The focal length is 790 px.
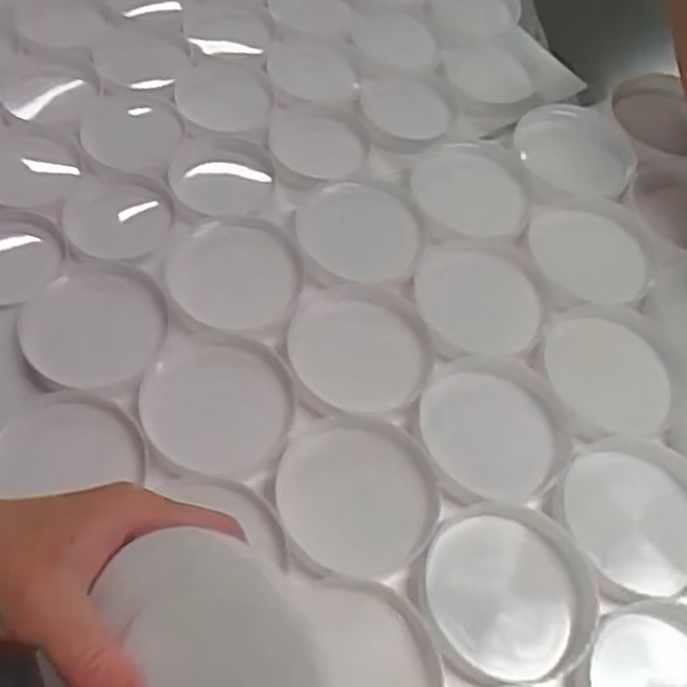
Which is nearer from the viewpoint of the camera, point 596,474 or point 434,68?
point 596,474

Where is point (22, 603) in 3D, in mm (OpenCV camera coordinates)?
(-101, 81, 245)

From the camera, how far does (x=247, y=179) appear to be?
0.773 metres

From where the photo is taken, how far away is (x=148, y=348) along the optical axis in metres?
0.407

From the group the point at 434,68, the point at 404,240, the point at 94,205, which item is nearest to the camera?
the point at 404,240

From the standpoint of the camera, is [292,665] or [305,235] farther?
[305,235]

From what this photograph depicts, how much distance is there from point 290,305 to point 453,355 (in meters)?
0.093

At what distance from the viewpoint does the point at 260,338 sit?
415 mm

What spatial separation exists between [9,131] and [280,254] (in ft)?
0.898

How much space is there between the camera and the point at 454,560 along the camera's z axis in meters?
0.393

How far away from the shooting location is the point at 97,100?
1.959 ft

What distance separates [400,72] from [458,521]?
15.85 inches

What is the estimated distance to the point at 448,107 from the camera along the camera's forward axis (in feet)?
2.082

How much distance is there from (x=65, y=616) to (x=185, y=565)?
0.041m

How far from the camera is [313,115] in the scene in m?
0.614

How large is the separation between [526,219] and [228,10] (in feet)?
1.133

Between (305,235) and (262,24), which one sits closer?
(305,235)

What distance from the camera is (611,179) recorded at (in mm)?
501

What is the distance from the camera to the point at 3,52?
0.609 meters

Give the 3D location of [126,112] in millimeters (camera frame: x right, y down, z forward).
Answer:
(-172, -184, 607)

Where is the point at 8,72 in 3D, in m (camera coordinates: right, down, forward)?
(-0.267, -0.216, 0.603)

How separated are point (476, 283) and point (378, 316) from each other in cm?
6.3

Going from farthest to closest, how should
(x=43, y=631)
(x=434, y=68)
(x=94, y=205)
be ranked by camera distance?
(x=434, y=68), (x=94, y=205), (x=43, y=631)
